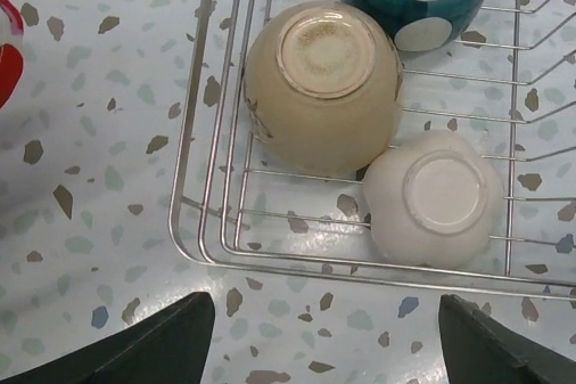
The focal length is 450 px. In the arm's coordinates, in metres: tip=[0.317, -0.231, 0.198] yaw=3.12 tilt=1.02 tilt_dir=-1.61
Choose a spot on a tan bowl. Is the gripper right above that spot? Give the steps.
Tan bowl: at (323, 76)
Spot straight below the gripper: (325, 305)
Gap right in the image ≈ -0.004 m
Gap up in the image ≈ 0.132 m
Image right, in the arm's axes = (cos(yaw), sin(yaw)) = (cos(3.12), sin(3.12)) = (-1.000, 0.022)
Image up, in the arm's axes = (-sin(yaw), cos(yaw)) = (-0.022, -1.000)
Move = gap right · image right + gap up · image up = -0.004 · (-1.000, 0.022) + 0.132 · (-0.022, -1.000) = (0.001, -0.132) m
New position = tip + move = (0.317, -0.231) + (0.001, -0.132) = (0.318, -0.363) m
Length of the move = √(0.001² + (-0.132)²) = 0.132 m
Lined up (within 0.02 m)? 0.132 ≥ 0.02, so no
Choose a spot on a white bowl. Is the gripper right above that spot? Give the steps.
White bowl: at (435, 196)
Spot straight below the gripper: (325, 305)
Gap right in the image ≈ 0.068 m
Gap up in the image ≈ 0.067 m
Image right, in the arm's axes = (cos(yaw), sin(yaw)) = (cos(3.12), sin(3.12)) = (-1.000, 0.022)
Image up, in the arm's axes = (-sin(yaw), cos(yaw)) = (-0.022, -1.000)
Move = gap right · image right + gap up · image up = 0.068 · (-1.000, 0.022) + 0.067 · (-0.022, -1.000) = (-0.069, -0.066) m
New position = tip + move = (0.317, -0.231) + (-0.069, -0.066) = (0.248, -0.297) m
Length of the move = √((-0.069)² + (-0.066)²) = 0.095 m
Lined up (within 0.02 m)? 0.095 ≥ 0.02, so no
